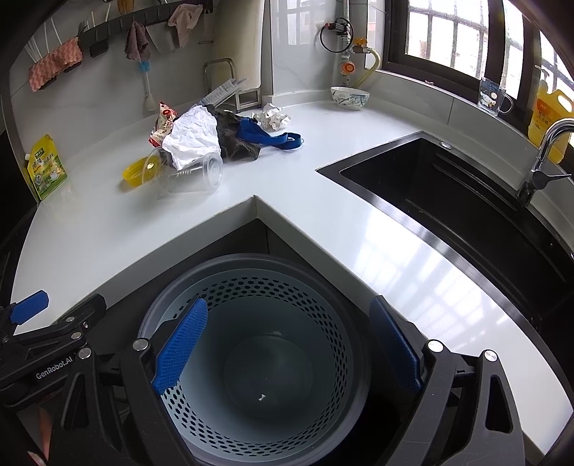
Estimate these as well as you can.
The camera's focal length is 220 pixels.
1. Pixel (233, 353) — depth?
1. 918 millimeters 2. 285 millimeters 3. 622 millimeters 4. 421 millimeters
4
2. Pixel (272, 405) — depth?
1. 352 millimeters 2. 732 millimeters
1
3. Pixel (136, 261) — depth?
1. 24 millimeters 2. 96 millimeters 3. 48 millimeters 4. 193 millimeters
4
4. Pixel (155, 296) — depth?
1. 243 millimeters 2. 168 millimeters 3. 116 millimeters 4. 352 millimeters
1
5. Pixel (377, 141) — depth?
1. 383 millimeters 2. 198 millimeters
1
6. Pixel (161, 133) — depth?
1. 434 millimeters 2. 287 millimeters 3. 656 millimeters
2
